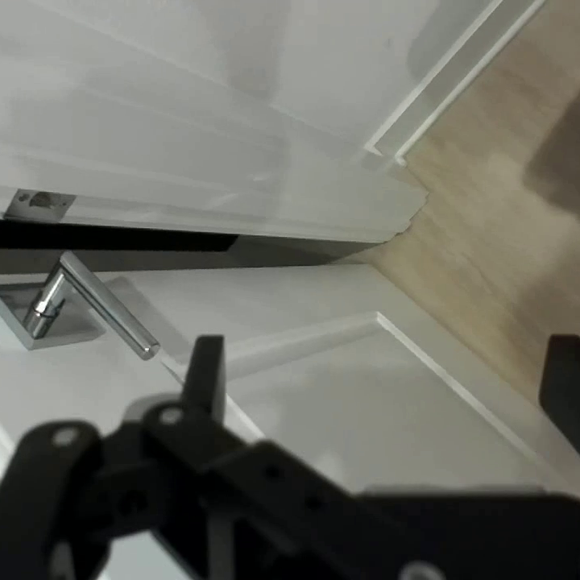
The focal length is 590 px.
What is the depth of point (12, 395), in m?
0.434
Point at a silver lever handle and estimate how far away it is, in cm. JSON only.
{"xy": [70, 275], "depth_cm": 44.6}
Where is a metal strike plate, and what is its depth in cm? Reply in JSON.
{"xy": [38, 206], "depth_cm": 50.6}
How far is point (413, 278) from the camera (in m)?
1.268
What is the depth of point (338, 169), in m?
0.846
